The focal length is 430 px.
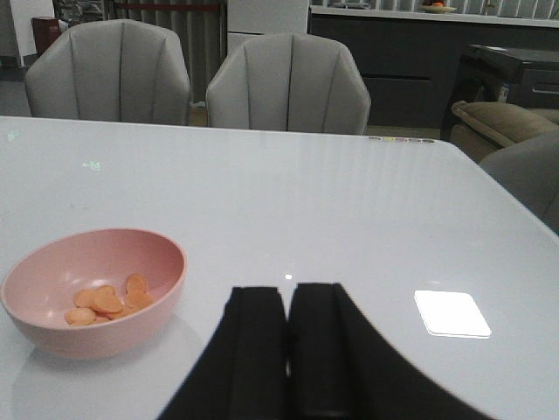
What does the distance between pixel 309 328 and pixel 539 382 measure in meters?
0.339

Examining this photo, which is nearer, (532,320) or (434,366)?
(434,366)

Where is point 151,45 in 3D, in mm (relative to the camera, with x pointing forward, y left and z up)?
(1308, 379, 464)

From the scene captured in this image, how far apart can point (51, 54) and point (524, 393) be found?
4.543 feet

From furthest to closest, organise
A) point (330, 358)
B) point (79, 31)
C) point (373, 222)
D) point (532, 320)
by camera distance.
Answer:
point (79, 31) → point (373, 222) → point (532, 320) → point (330, 358)

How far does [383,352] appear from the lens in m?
0.082

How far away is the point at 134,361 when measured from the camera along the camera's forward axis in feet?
1.091

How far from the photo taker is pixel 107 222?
52.8 cm

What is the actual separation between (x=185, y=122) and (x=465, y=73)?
142.2cm

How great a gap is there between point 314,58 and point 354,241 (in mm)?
901

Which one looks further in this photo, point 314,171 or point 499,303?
point 314,171

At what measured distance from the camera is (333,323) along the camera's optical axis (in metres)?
0.092

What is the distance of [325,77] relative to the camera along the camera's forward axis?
1.271 metres

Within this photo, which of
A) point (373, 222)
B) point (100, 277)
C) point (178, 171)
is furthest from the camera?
point (178, 171)

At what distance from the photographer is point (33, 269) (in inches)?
13.18

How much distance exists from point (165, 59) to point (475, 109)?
1.084 meters

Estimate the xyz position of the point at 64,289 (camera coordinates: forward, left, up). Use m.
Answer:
(0.354, 0.174, -0.073)

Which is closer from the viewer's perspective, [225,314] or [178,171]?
[225,314]

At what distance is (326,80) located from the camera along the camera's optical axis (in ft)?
4.169

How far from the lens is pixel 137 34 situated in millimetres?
1332

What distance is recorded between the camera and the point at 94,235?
15.02 inches

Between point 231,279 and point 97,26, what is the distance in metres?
1.199

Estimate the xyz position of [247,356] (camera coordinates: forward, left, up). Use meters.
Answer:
(0.082, 0.006, -0.030)
